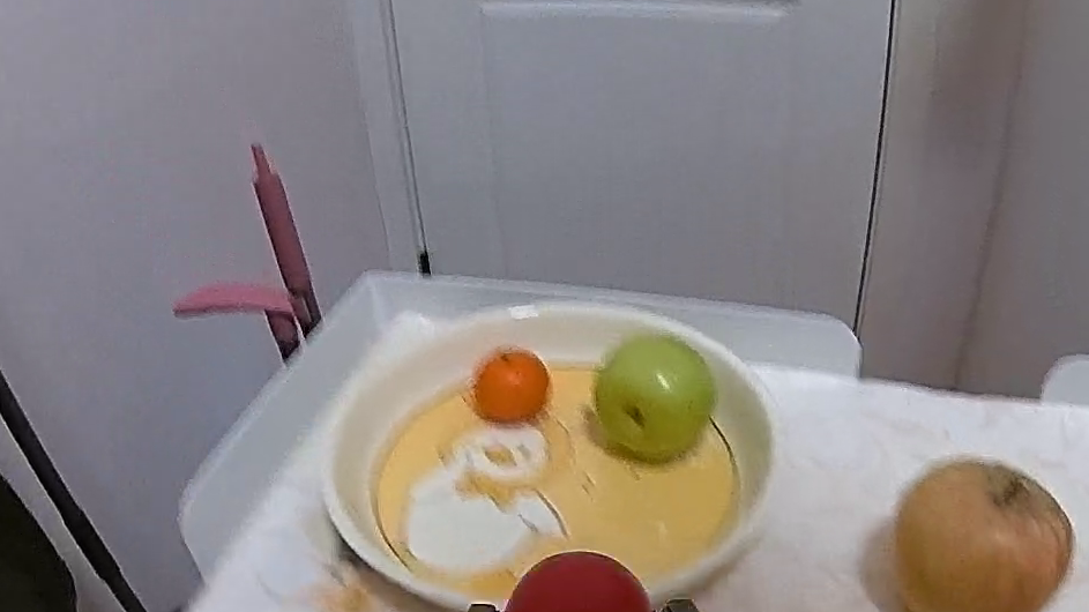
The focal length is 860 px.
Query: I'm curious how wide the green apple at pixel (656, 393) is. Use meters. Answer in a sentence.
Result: The span of the green apple at pixel (656, 393) from edge to edge is 0.052 meters.
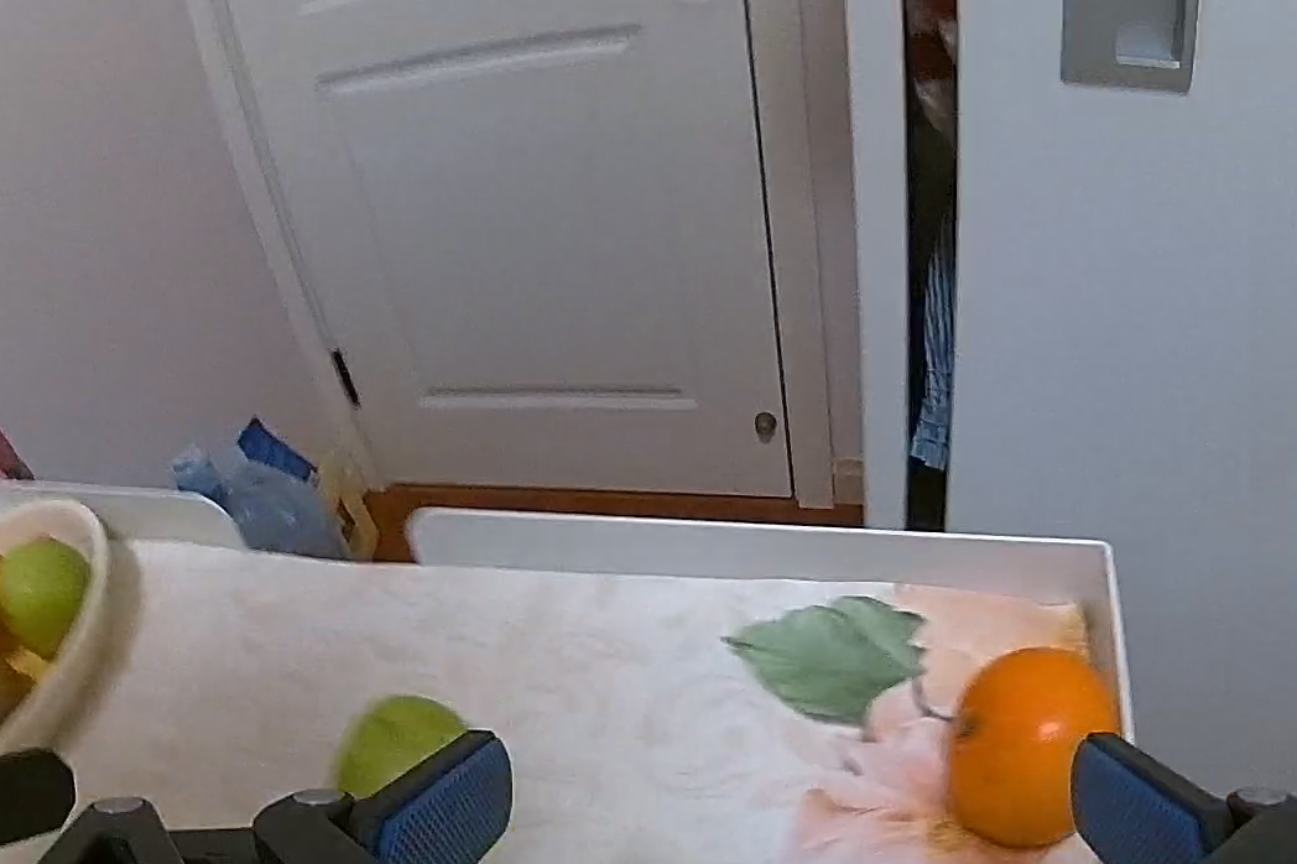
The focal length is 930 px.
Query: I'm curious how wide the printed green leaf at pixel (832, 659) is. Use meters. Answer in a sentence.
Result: The span of the printed green leaf at pixel (832, 659) from edge to edge is 0.055 meters.
